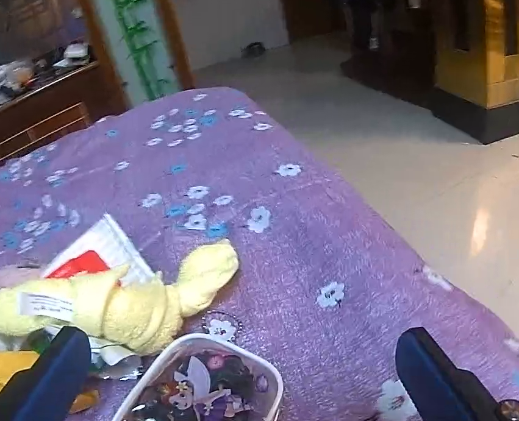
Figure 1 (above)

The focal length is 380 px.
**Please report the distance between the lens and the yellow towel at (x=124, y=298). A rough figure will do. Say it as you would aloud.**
eight inches

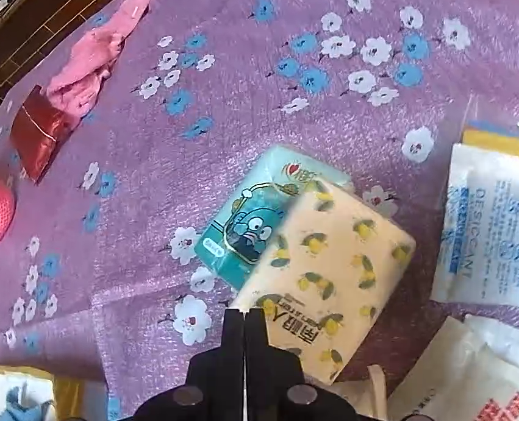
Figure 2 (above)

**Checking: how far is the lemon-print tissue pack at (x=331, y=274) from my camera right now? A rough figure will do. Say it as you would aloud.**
five inches

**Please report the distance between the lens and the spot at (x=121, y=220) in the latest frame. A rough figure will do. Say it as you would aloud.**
ten inches

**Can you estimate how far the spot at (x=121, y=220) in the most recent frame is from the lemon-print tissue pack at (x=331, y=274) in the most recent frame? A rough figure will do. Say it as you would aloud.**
seven inches

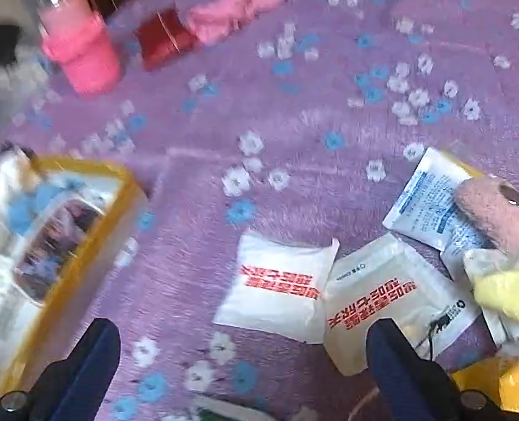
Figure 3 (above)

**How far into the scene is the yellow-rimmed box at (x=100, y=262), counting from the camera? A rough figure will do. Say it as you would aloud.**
eleven inches

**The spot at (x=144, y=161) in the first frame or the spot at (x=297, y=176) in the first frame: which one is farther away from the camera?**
the spot at (x=144, y=161) in the first frame

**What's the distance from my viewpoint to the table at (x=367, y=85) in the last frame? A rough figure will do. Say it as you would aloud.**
fourteen inches

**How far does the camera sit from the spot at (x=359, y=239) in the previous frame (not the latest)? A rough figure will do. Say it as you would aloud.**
five inches

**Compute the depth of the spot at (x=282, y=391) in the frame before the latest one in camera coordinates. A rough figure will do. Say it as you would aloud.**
three inches

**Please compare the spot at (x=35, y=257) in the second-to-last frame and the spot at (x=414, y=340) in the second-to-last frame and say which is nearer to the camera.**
the spot at (x=414, y=340) in the second-to-last frame

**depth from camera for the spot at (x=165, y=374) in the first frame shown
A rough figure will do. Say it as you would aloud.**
seven inches

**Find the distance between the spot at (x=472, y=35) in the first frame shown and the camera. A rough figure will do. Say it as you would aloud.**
sixty-one inches

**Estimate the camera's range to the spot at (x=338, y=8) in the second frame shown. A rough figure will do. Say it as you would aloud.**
ten inches

